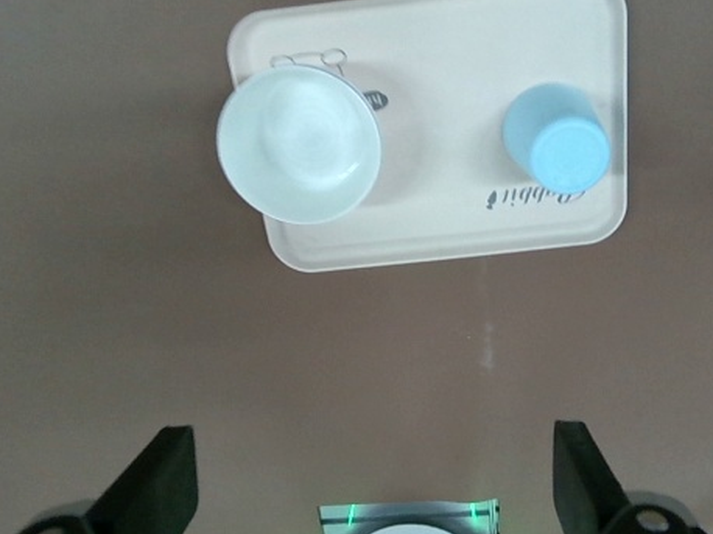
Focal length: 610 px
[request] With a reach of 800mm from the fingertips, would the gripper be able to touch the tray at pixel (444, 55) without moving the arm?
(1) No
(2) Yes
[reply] 2
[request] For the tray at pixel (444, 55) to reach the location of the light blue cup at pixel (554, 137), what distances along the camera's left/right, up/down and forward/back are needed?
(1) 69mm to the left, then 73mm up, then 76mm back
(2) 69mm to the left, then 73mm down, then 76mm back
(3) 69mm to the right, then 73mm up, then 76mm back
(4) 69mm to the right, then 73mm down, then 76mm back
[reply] 4
